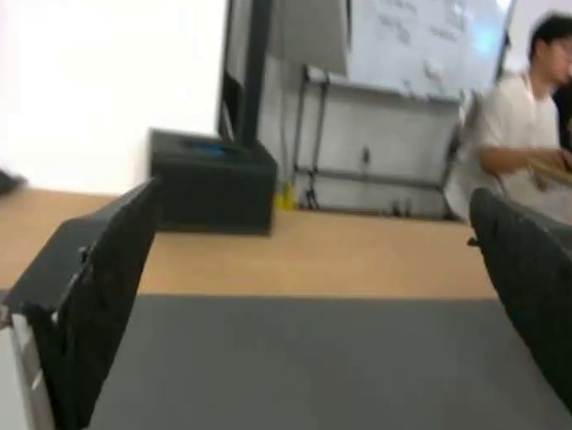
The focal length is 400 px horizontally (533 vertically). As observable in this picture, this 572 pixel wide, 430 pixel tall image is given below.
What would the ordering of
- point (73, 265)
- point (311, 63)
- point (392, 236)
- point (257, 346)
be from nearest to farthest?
point (73, 265) → point (257, 346) → point (392, 236) → point (311, 63)

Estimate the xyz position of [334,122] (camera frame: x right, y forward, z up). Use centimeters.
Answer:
(39.1, 321.2, 55.6)

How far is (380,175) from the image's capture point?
134.73 inches

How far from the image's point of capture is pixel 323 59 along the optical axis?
6.055ft

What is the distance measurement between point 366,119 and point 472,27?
0.96 metres

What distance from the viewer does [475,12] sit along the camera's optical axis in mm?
3056

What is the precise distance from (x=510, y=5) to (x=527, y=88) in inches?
50.98

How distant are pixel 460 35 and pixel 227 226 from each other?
3.03m

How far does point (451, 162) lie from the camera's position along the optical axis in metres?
2.38

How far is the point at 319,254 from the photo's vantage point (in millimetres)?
658

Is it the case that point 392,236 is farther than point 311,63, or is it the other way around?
point 311,63

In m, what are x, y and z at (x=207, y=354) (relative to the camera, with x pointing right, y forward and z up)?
(-0.081, 0.418, -0.108)

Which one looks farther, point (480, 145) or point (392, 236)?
point (480, 145)

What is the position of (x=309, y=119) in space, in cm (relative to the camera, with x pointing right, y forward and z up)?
(17.8, 307.1, 55.1)

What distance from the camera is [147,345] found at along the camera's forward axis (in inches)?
16.11

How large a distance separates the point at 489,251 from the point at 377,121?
130.77 inches

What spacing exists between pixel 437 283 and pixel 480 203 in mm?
571

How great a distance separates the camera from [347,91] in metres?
3.17

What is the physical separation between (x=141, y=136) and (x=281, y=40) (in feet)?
4.67

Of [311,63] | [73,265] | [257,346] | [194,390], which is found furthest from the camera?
[311,63]

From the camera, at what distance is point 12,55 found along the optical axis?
2.004ft

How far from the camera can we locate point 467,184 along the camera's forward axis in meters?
2.24

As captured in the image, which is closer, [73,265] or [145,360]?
[73,265]
